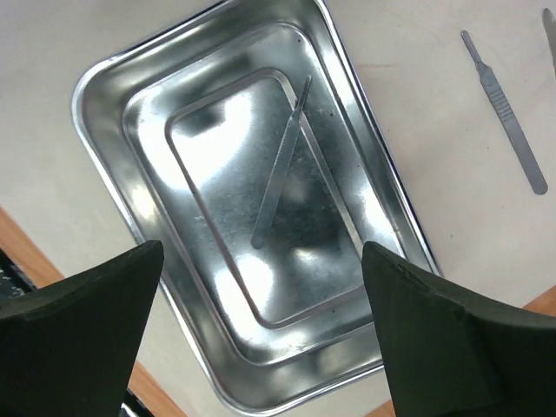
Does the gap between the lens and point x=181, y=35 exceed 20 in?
No
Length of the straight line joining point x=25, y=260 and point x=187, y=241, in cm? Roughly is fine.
12 cm
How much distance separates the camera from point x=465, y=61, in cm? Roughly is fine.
22 cm
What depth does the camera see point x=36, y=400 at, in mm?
74 mm
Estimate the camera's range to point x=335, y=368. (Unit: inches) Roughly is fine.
10 in
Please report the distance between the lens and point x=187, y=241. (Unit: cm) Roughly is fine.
24 cm
